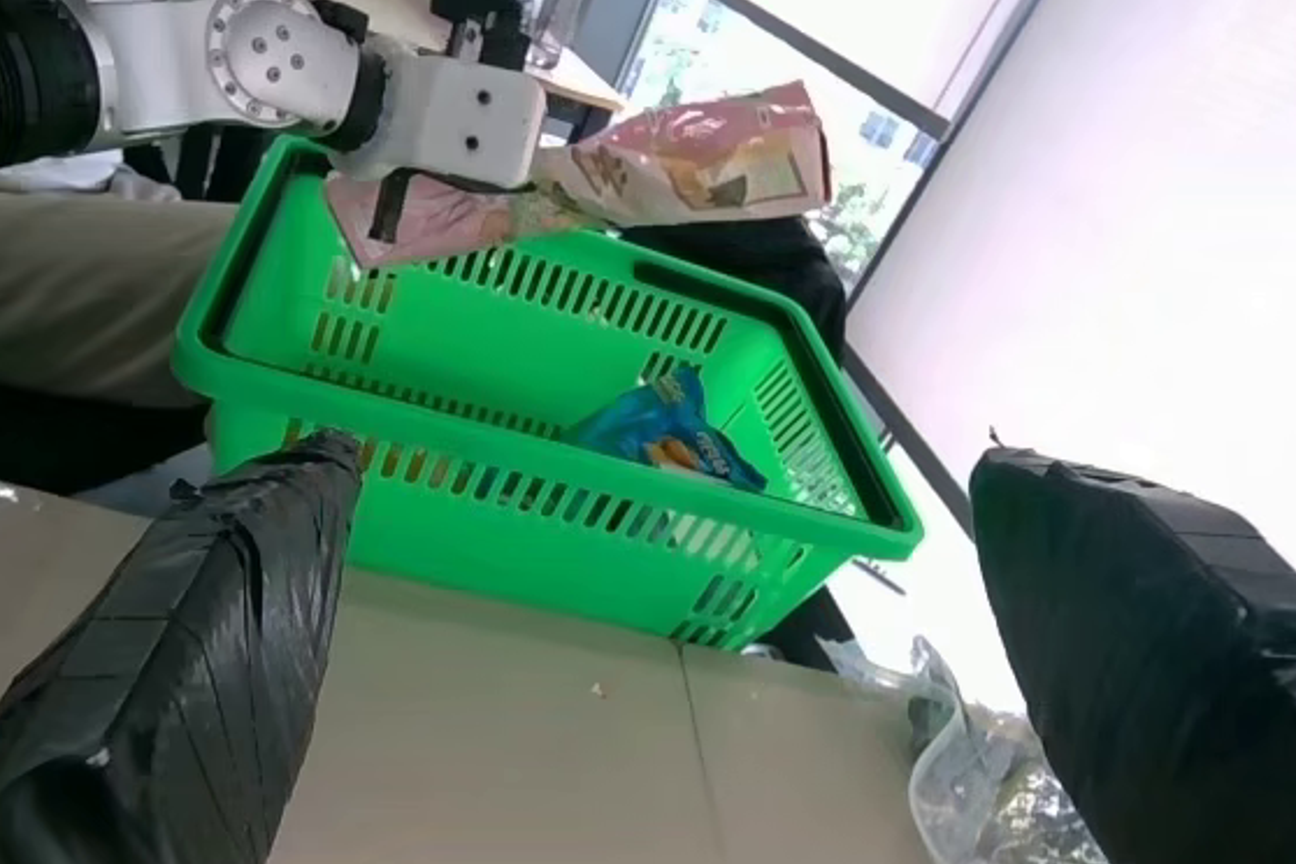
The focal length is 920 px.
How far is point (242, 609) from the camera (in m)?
0.07
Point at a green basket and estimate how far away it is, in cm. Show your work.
Pixel: (674, 537)
Opposite edges: (189, 308), (918, 537)
Size in the image = sqrt((918 - 189)^2 + (537 - 308)^2) = 764 px
Actual size ≈ 36.8 cm
Distance = focal length * actual size / size in the image = 920 * 36.8 / 764 = 44.3 cm
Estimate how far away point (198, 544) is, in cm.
7.1
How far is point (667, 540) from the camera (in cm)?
46.5
